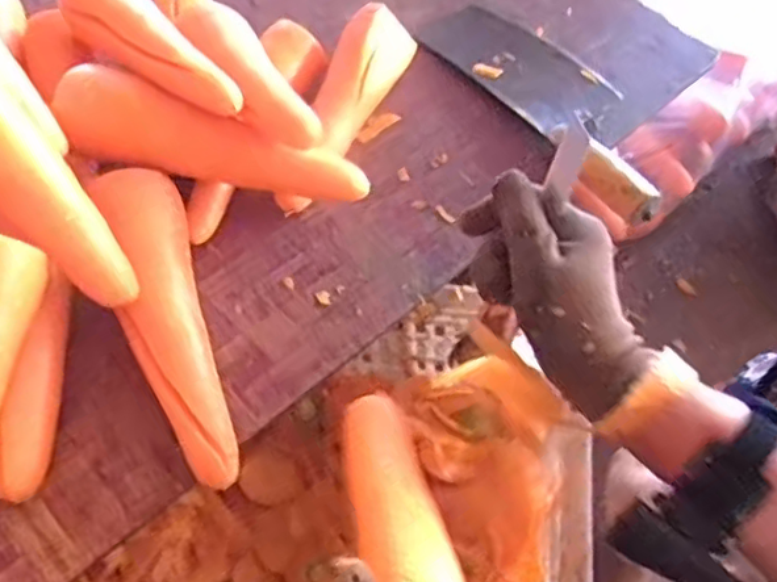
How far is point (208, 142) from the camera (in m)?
0.485
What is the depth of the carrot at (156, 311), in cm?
47.3
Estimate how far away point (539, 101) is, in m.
0.604
